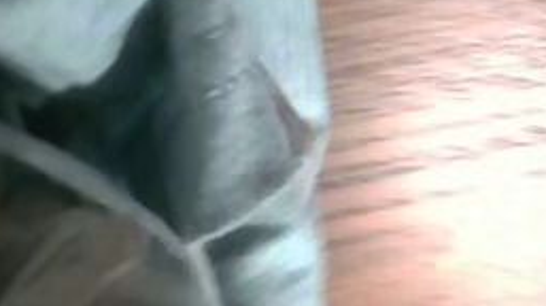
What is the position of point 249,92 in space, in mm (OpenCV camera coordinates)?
(-5, -12, 136)

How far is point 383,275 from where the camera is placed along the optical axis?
18.6cm

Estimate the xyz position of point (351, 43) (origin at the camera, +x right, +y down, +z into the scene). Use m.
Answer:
(0.016, -0.023, 0.145)

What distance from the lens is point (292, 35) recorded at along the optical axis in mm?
136

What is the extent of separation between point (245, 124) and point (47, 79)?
39 mm

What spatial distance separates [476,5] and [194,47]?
0.06 m

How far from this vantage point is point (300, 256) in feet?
0.54

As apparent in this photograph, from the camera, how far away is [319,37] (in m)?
0.14

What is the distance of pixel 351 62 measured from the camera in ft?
0.48

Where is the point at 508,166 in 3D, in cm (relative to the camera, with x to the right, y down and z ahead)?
(5.8, 0.3, 17.6)

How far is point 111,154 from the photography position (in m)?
0.14

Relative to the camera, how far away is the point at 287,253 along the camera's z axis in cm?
16.3

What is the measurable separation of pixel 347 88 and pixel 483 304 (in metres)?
0.09

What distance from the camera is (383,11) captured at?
5.63 inches

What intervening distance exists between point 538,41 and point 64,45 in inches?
4.04

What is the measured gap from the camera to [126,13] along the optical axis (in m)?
0.12
